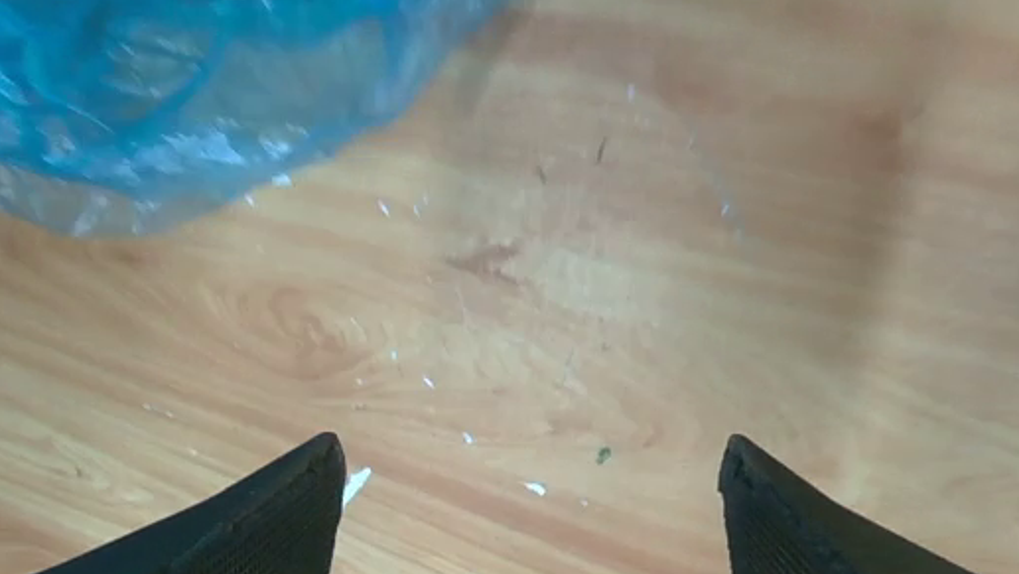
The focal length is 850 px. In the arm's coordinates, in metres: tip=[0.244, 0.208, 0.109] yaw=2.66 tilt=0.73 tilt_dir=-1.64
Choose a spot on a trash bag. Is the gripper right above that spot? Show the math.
Trash bag: at (127, 36)
Going straight down, the gripper lands at: (661, 345)
Offset right in the image ≈ -0.171 m
Offset up in the image ≈ 0.090 m
Image right, in the arm's axes = (cos(yaw), sin(yaw)) = (cos(2.66), sin(2.66)) = (-0.886, 0.463)
Image up, in the arm's axes = (-sin(yaw), cos(yaw)) = (-0.463, -0.886)
Move = offset right × image right + offset up × image up = -0.171 × (-0.886, 0.463) + 0.090 × (-0.463, -0.886) = (0.110, -0.159) m
Goal = tip + move = (0.244, 0.208) + (0.110, -0.159) = (0.354, 0.049) m
Distance to move = √(0.110² + (-0.159)²) = 0.193 m
Lined up (within 0.02 m)? 0.193 ≥ 0.02, so no
